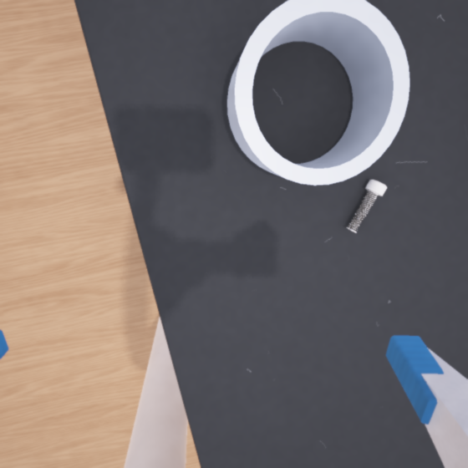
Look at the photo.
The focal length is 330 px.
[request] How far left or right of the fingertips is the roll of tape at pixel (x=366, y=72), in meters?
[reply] 0.087 right
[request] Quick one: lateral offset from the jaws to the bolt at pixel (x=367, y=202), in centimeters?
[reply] 10.2 right
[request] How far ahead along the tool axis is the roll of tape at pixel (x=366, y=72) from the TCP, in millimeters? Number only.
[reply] 150
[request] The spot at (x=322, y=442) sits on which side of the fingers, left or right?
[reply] right
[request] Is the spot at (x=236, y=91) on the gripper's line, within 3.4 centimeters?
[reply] No
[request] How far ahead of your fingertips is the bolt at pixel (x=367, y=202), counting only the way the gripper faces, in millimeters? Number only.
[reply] 152
